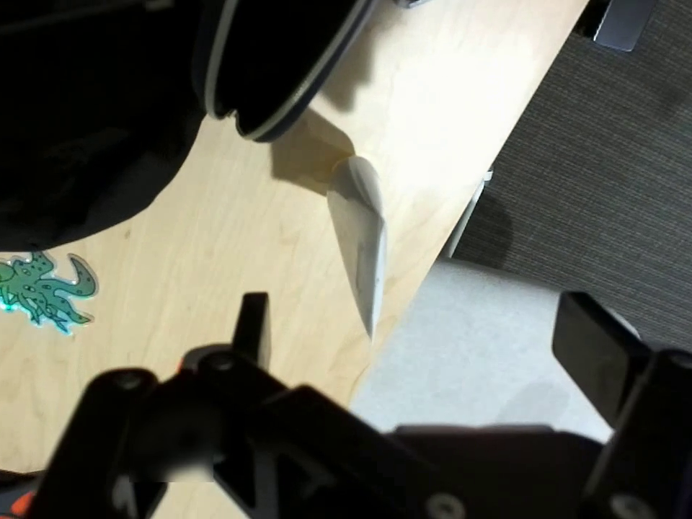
Q: the depth at the light tan wooden counter at pixel 226,231?
Options: 54.8 cm | 31.7 cm | 18.3 cm | 10.6 cm
A: 31.7 cm
Q: Give the depth of pixel 482,445 relative to the camera.
Options: 9.5 cm | 4.9 cm | 2.6 cm
A: 9.5 cm
Q: For the log: distance between pixel 134,419 and the light tan wooden counter at pixel 226,231?
Options: 23.0 cm | 14.3 cm
A: 23.0 cm
Q: how far away is pixel 680,457 from the camera in this shot
Options: 4.0 cm | 17.6 cm | 8.4 cm
A: 8.4 cm
Q: Can you tell if pixel 134,419 is more than 16 cm away from the camera?
Options: Yes | No
A: No
